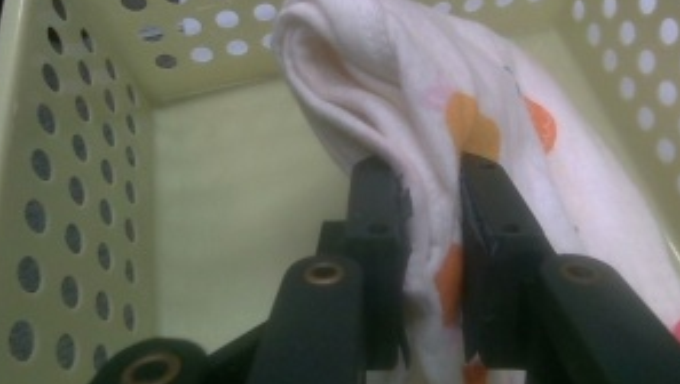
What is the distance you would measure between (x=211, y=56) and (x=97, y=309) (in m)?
0.11

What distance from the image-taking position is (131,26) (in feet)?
0.62

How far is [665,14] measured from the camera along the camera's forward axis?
159 mm

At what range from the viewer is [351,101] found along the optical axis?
0.11m

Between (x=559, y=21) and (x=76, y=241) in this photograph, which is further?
(x=559, y=21)

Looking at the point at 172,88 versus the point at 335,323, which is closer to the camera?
the point at 335,323

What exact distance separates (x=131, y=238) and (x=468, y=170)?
0.13m

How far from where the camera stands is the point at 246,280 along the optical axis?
0.19m

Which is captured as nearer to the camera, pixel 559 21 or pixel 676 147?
pixel 676 147

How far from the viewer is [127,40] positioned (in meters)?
0.19

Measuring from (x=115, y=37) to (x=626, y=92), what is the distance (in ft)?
0.65

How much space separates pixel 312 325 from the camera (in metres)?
0.06

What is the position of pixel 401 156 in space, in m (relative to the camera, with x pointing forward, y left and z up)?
(0.099, -0.012, 0.007)

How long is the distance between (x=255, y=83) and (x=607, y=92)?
0.15 meters

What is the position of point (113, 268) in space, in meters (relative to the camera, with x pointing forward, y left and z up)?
(0.159, 0.069, -0.023)

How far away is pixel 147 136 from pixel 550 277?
0.18 metres

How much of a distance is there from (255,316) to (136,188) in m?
0.06

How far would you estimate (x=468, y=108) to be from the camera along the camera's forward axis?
11.0 cm

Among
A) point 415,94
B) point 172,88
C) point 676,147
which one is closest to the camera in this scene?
point 415,94

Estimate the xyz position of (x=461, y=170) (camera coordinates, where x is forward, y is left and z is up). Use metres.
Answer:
(0.097, -0.024, 0.004)

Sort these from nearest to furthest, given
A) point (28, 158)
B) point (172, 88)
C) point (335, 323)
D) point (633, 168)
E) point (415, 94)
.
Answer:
point (335, 323), point (415, 94), point (28, 158), point (633, 168), point (172, 88)

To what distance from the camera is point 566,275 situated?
6.8 cm

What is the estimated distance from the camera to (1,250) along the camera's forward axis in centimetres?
11.3
